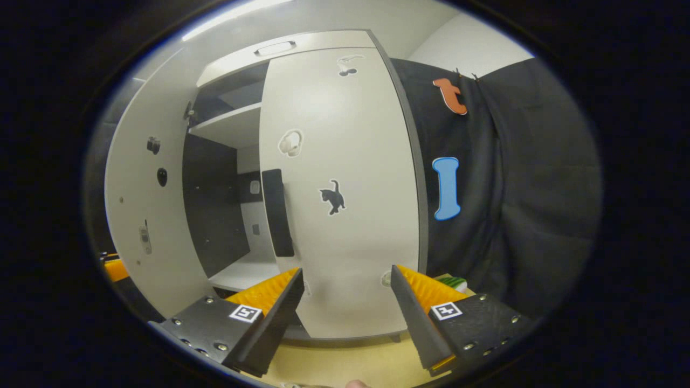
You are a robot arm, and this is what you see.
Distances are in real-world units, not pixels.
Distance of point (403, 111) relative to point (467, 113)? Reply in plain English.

distance from point (467, 113) to point (403, 111) is roughly 0.707 metres

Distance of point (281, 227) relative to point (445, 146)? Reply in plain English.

distance from point (445, 146) to point (281, 227) is roughly 0.719 metres

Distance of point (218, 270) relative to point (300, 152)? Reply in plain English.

distance from point (300, 152) to point (218, 270) is roughly 0.432 metres

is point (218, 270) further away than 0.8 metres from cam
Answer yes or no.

no

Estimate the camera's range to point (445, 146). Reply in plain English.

The camera is separated from point (445, 146) by 0.624 metres.

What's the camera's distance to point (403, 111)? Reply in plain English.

Judging by eye, point (403, 111) is 0.253 metres from the camera.

